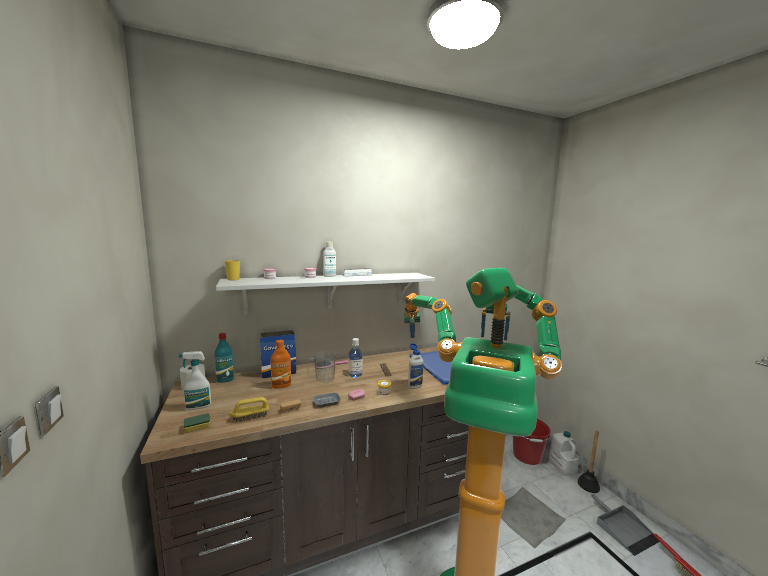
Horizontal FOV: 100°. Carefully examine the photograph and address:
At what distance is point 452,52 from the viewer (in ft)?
5.17

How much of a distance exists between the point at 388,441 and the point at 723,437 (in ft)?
5.74

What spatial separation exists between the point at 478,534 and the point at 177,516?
1.19 meters

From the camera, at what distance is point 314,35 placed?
4.801 ft

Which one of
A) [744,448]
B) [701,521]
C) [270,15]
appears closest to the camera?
[270,15]

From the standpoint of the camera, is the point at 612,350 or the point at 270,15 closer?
the point at 270,15

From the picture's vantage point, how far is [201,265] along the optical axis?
5.587 feet

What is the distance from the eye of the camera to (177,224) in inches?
64.19

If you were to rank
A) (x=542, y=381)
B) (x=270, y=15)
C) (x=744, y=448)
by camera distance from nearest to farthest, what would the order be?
(x=270, y=15) < (x=744, y=448) < (x=542, y=381)

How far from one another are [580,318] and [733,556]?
1.41m

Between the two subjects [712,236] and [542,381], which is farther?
[542,381]

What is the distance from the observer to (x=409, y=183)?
206.5 cm

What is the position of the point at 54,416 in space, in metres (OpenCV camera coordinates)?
(-0.803, 0.313, 0.788)

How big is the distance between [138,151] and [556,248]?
9.003 feet

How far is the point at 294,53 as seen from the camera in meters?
1.62

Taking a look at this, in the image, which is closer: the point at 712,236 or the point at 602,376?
the point at 712,236

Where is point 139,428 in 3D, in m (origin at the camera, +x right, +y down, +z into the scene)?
(-1.048, 0.602, 1.385)

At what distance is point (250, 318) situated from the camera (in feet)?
6.05

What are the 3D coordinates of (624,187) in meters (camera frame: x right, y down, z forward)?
(1.544, -0.645, 2.076)

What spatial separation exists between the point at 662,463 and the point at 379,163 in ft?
8.18

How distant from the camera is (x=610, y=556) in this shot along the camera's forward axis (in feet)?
5.85

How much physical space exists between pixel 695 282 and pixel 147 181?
2.88 meters

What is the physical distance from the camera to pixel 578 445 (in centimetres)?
245.9
